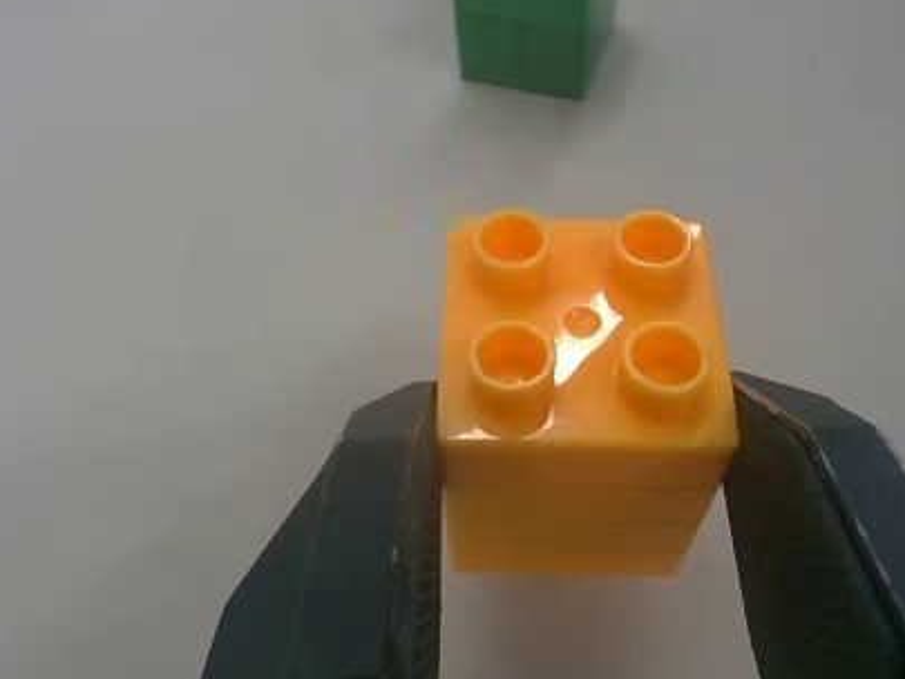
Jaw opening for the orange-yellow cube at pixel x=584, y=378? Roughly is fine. 3 cm
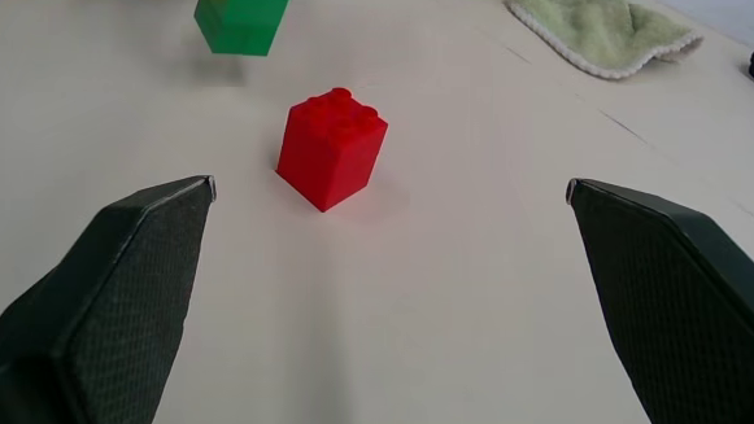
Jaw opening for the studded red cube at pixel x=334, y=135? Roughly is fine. 5 cm
